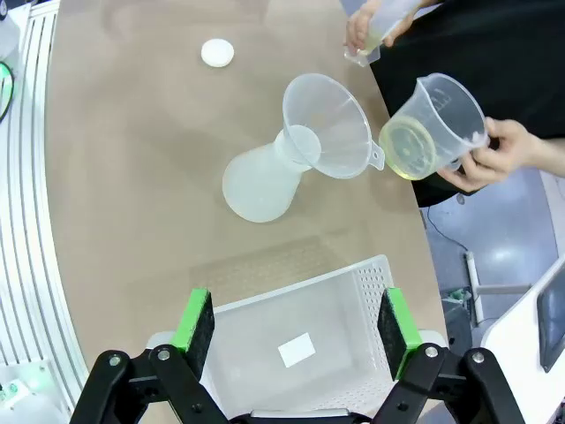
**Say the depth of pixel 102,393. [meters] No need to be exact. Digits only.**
0.08

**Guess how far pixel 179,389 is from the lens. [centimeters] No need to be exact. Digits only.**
8

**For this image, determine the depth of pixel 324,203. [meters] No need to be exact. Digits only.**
0.50

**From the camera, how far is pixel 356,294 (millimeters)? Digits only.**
492

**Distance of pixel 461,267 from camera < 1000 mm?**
No

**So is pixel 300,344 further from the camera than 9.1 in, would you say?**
Yes

